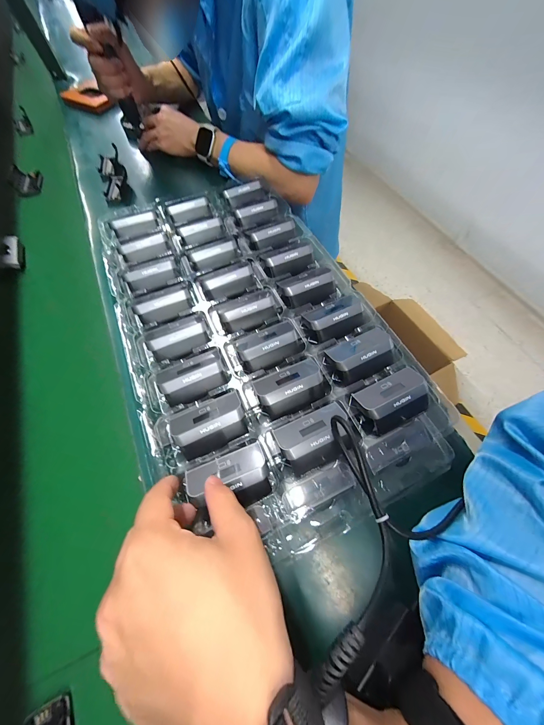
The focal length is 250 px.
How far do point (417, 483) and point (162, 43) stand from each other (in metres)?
1.080

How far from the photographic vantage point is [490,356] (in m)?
1.107

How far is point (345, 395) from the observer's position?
28.4 cm

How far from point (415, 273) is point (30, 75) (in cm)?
178.9

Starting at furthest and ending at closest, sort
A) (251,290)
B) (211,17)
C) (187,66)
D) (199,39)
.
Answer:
1. (187,66)
2. (199,39)
3. (211,17)
4. (251,290)

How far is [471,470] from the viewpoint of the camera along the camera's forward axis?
231 millimetres

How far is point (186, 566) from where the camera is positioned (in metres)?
0.133

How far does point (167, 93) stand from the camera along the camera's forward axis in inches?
23.18

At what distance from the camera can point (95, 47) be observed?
447 mm

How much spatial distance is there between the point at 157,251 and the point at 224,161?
0.276m

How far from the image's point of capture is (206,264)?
0.360 m

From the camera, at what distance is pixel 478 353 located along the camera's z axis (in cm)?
112.1

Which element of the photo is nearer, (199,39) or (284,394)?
(284,394)

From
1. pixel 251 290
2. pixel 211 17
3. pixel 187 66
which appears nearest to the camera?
pixel 251 290

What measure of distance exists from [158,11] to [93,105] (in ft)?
0.893

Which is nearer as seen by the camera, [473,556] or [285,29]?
[473,556]

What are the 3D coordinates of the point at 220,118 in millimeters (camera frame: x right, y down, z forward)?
(-124, -583, 595)

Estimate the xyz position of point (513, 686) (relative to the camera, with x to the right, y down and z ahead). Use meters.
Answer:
(0.139, 0.186, 0.143)

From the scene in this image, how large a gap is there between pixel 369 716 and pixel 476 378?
1.250 metres

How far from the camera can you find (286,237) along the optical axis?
390 mm

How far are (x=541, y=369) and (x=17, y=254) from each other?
1716 mm

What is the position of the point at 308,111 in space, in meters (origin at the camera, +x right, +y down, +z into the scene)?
(0.053, -0.371, 0.368)

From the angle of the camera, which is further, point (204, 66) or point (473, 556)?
point (204, 66)
